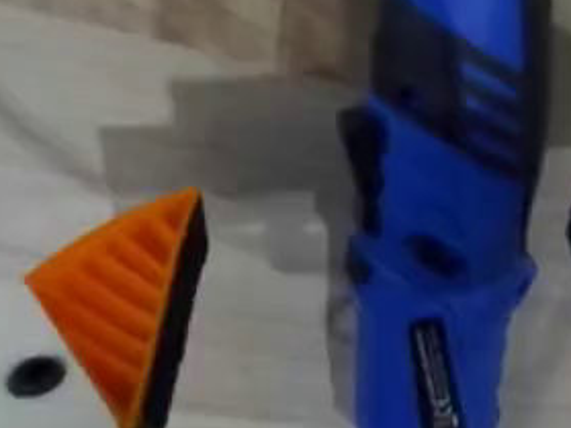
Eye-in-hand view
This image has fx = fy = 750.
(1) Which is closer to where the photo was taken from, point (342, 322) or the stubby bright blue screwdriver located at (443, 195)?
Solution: The stubby bright blue screwdriver located at (443, 195) is closer.
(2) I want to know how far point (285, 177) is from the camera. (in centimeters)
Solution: 22.7 centimeters from the camera.
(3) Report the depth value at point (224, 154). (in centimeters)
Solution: It's roughly 22.3 centimeters from the lens.
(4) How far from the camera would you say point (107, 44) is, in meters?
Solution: It's 0.206 meters away.
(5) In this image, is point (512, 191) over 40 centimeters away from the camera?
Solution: no
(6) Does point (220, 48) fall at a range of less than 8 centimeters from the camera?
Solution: no
